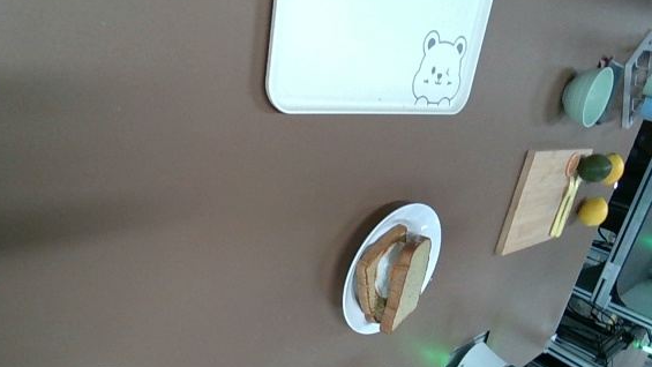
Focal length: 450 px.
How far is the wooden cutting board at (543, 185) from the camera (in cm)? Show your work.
True size: about 24.8 cm
Edge pixels: (512, 251), (560, 150)
Apparent size = sqrt((560 - 512)^2 + (251 - 150)^2) = 112 px
Depth = focal length * true size / apparent size = 450 * 24.8 / 112 = 99.6 cm
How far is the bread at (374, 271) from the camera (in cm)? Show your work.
True size: about 12.3 cm
Edge pixels: (363, 309), (386, 232)
Apparent size = sqrt((386 - 363)^2 + (309 - 232)^2) = 80 px
Depth = focal length * true size / apparent size = 450 * 12.3 / 80 = 69.2 cm
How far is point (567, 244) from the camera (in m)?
1.308
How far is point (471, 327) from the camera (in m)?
1.070
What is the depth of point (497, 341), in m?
1.227
